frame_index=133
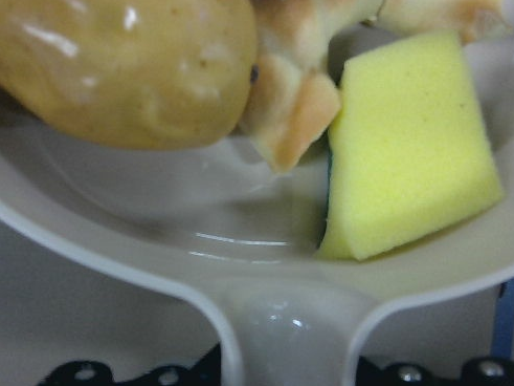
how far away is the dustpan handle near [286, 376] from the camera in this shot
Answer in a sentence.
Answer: Looking through the camera, the dustpan handle near [286, 376] is about 11 cm away.
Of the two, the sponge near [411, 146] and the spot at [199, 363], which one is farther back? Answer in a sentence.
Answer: Checking the sponge near [411, 146] against the spot at [199, 363], the farther from the camera turns out to be the sponge near [411, 146].
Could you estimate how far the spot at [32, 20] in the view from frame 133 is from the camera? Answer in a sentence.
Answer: The camera sees the spot at [32, 20] in the view from frame 133 at a depth of 12 cm.
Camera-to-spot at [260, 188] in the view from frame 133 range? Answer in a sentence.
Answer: The spot at [260, 188] in the view from frame 133 sits 19 cm from the camera.
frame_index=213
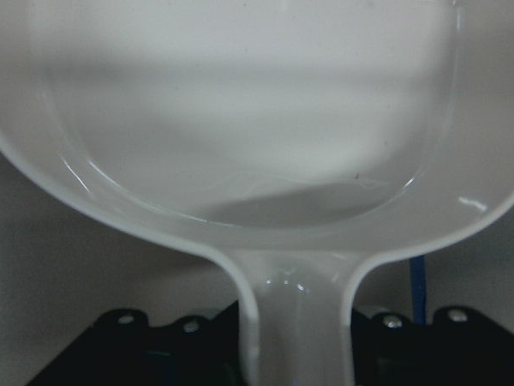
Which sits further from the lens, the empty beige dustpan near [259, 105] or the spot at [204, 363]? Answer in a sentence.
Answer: For the spot at [204, 363] versus the empty beige dustpan near [259, 105], the deeper object is the empty beige dustpan near [259, 105].
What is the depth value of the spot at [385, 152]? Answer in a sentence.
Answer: By my estimate, the spot at [385, 152] is 21 cm from the camera.
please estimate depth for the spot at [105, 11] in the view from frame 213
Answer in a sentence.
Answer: The spot at [105, 11] in the view from frame 213 lies at roughly 18 cm from the camera.
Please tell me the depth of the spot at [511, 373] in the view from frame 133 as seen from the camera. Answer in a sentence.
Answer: By my estimate, the spot at [511, 373] in the view from frame 133 is 10 cm from the camera.
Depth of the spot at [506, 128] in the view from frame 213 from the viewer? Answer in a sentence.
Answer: The distance between the lens and the spot at [506, 128] in the view from frame 213 is 18 cm.
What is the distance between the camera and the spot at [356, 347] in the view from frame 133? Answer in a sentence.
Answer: The range from the camera to the spot at [356, 347] in the view from frame 133 is 11 cm.
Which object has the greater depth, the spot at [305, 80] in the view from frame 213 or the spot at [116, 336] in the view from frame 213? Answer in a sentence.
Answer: Between the spot at [305, 80] in the view from frame 213 and the spot at [116, 336] in the view from frame 213, the object deeper in the scene is the spot at [305, 80] in the view from frame 213.
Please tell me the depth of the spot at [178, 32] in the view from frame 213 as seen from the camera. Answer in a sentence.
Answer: The estimated depth of the spot at [178, 32] in the view from frame 213 from the camera is 19 cm.
